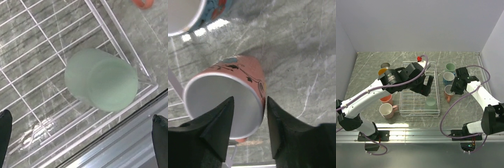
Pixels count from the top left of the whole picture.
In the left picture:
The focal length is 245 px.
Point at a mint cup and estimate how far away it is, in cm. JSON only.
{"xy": [101, 79], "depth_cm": 26.7}
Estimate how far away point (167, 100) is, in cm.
48.1
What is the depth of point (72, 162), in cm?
45.4
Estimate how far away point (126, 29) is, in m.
0.445
